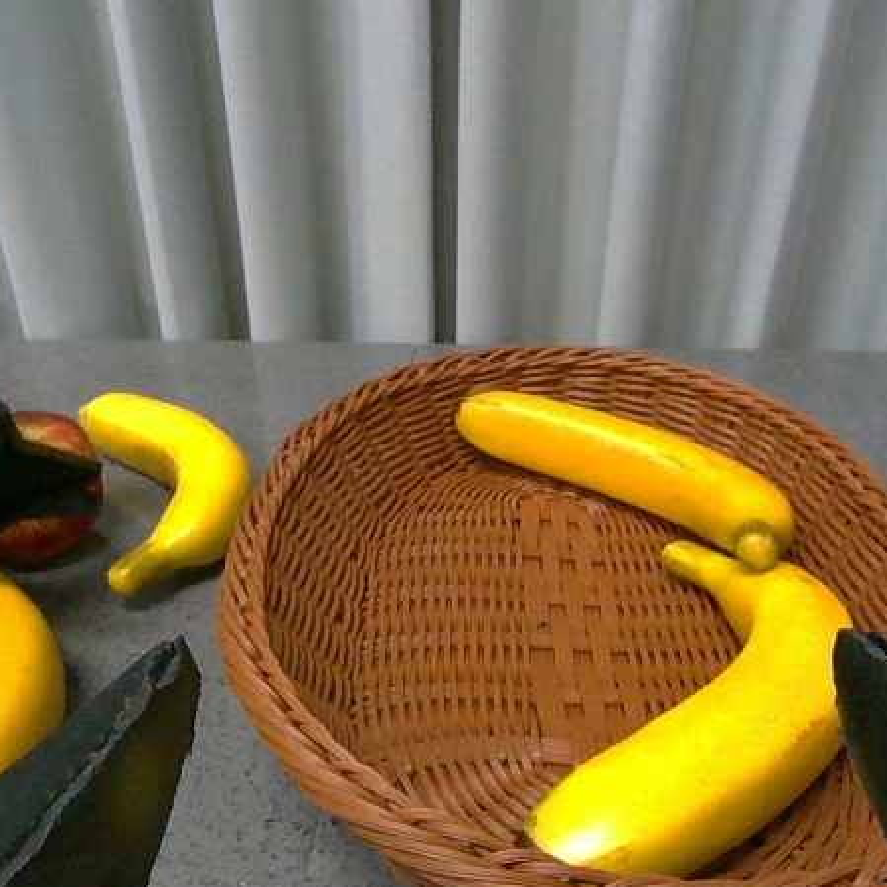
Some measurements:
Q: how far are the fingertips from the apple at <34, 542> in mm?
322 millimeters.
How far must the arm move sideways so the gripper is aligned with the yellow banana at <153, 435> in mm?
Left: 159 millimeters.
How far to go forward till I'm level with the yellow banana at <153, 435> in mm?
309 millimeters.
